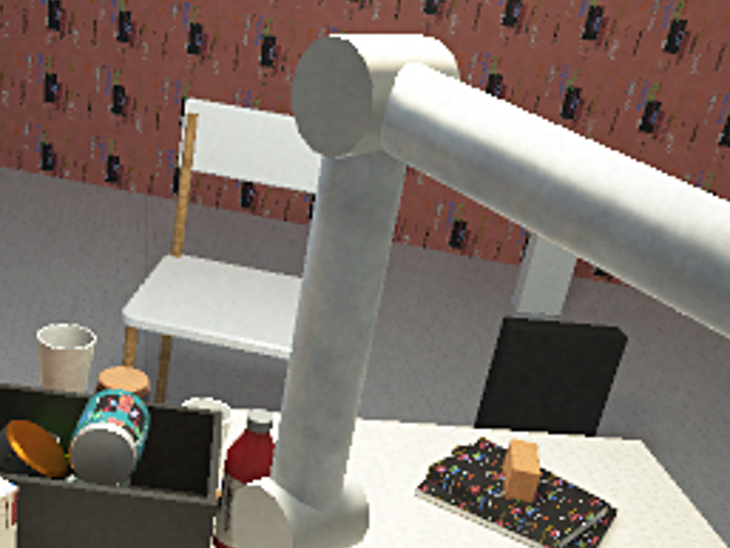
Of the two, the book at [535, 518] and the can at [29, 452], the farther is the book.
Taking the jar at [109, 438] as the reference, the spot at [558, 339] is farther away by 1433 mm.
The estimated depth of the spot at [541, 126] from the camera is 724 mm.
